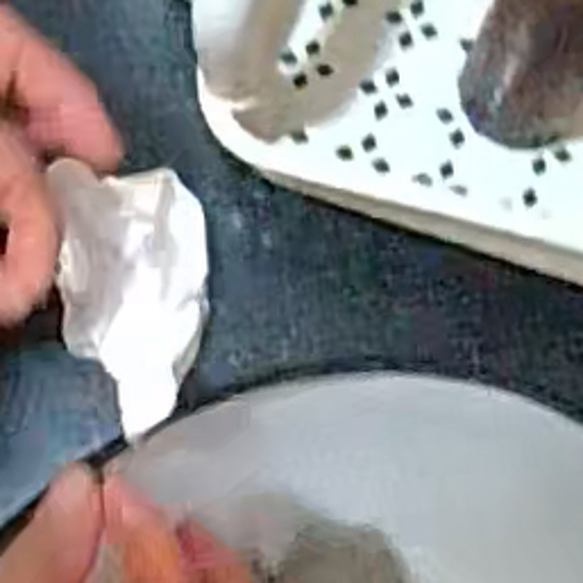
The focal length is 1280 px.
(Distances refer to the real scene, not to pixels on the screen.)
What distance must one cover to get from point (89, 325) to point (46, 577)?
0.10 metres

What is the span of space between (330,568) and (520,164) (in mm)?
201

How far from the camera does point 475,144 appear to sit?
0.42 m

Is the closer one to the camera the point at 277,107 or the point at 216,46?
the point at 216,46

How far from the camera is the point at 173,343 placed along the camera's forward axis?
421mm

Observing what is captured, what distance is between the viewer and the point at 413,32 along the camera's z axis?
43.0 cm

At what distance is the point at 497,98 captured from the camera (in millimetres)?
406

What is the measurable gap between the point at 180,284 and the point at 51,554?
104 mm

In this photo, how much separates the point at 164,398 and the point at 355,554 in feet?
0.53

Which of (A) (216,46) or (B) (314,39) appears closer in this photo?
(A) (216,46)

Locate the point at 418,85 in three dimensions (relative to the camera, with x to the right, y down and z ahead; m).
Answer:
(0.042, -0.069, 0.427)

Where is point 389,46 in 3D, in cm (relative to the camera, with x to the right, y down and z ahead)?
(3.3, -8.2, 42.8)

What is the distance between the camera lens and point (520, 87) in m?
0.40

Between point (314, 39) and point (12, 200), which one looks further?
point (314, 39)

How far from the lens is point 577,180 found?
1.389ft

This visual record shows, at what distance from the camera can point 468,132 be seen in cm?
42.4

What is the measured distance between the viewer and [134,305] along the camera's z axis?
0.42 meters

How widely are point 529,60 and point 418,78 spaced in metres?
0.05

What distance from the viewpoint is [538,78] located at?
1.274 ft

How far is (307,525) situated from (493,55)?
232mm

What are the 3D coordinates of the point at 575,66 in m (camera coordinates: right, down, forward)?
(0.084, -0.067, 0.379)
